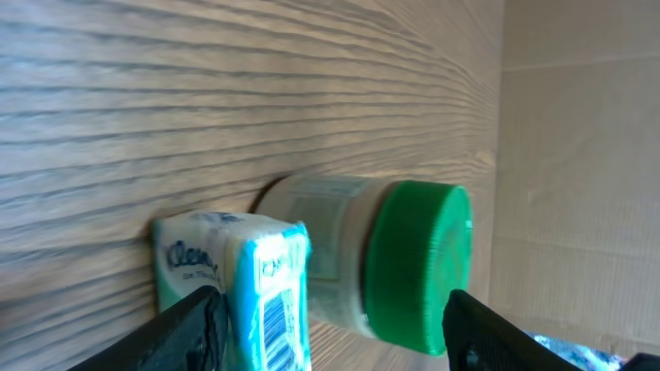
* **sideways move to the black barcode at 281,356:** left 1.4 centimetres
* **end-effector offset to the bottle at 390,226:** right 2.1 centimetres, up 0.9 centimetres and forward 2.6 centimetres
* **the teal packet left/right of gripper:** left
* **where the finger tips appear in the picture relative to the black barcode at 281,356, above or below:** above
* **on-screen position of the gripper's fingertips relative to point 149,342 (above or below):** above
